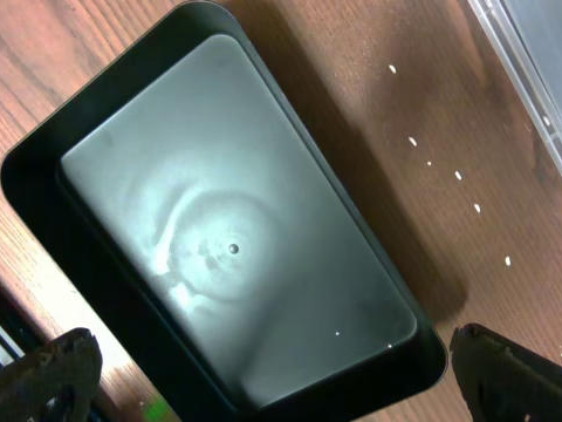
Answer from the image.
Query: Do you know how far the fingertips are from the black tray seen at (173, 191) in inches? Reply in plain English.
Result: Straight-line range from the fingertips to the black tray: 7.6 inches.
